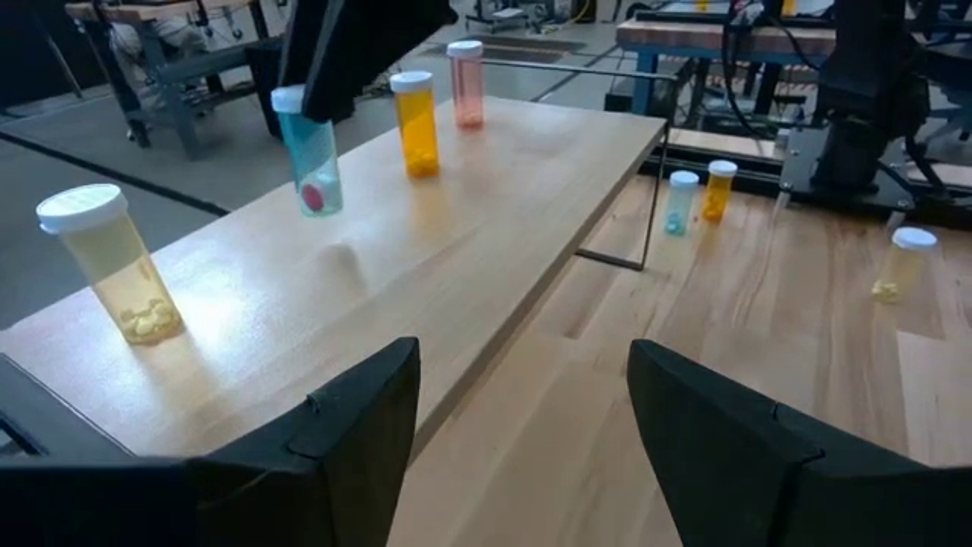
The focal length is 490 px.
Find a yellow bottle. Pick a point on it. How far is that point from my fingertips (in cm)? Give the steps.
Where the fingertips would meet: at (534, 363), depth ≈ 11.0 cm
Yellow bottle: at (111, 262), depth ≈ 18.5 cm
Forward = object depth − fingertip depth = 18.5 − 11.0 = 7.5 cm
Right of the fingertips ≈ -15.3 cm
Down from the fingertips ≈ -2.5 cm
Straight-line distance = √(forward² + right² + down²) = √(7.5² + (-15.3)² + (-2.5)²) = 17.2 cm
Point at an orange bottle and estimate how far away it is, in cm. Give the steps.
Pixel: (412, 122)
Opposite edges: (410, 72), (424, 176)
Size in the image = √((424 − 410)² + (176 − 72)²) = 105 px
Real size ≈ 6.5 cm
Distance from the camera = focal length × real size ÷ size in the image = 490 × 6.5 ÷ 105 = 30.3 cm
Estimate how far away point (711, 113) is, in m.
2.427
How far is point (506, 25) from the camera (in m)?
5.186
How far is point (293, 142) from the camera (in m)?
0.229
